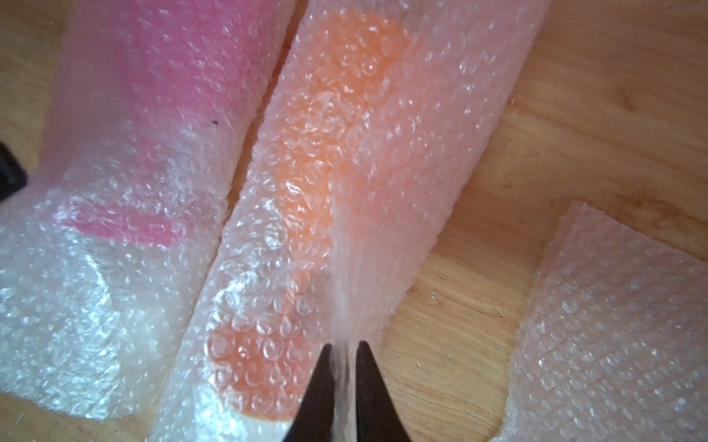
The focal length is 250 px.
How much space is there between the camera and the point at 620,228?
15.8 centimetres

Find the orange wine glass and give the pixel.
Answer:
(326, 115)

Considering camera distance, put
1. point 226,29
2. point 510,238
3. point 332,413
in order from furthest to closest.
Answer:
1. point 510,238
2. point 226,29
3. point 332,413

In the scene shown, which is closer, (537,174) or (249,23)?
(249,23)

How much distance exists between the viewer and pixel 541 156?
0.556 feet

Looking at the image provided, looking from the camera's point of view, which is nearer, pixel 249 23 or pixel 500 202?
pixel 249 23

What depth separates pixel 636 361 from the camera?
148 millimetres

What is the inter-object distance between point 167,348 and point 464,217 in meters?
0.211

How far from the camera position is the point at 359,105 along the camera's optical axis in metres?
0.122

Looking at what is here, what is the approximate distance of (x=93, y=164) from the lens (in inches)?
5.80

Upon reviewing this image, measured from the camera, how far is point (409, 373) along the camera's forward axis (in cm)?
16.6

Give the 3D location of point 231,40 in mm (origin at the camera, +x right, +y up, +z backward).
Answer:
(-69, 98, -146)

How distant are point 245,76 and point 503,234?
191 millimetres

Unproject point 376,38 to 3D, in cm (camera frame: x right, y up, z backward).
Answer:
(1.4, 8.0, -11.9)

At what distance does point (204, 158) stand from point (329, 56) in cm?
9.3

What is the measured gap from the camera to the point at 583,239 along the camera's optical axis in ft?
0.524

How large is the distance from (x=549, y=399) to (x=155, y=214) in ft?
0.862

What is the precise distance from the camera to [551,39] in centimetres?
17.8
